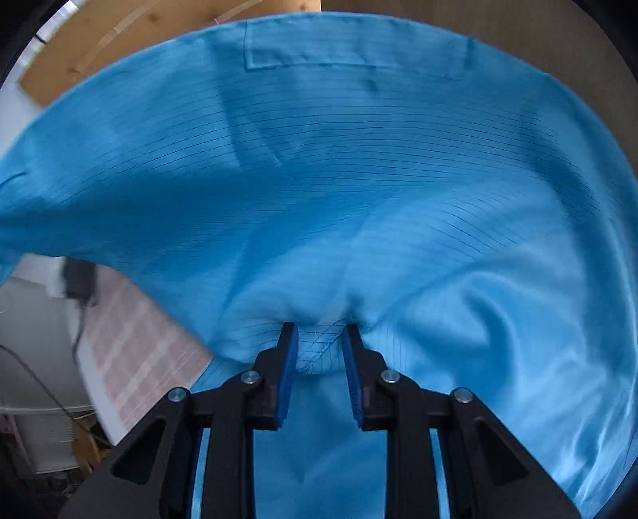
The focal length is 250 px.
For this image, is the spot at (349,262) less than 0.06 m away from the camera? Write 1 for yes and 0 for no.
0
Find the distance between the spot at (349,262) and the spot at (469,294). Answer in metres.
0.079 m
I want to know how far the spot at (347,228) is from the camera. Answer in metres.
0.130 m
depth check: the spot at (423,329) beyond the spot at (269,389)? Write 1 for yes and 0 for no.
1
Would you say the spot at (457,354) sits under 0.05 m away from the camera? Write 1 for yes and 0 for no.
0
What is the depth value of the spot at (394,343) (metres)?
0.133 m
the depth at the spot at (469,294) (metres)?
0.129 m
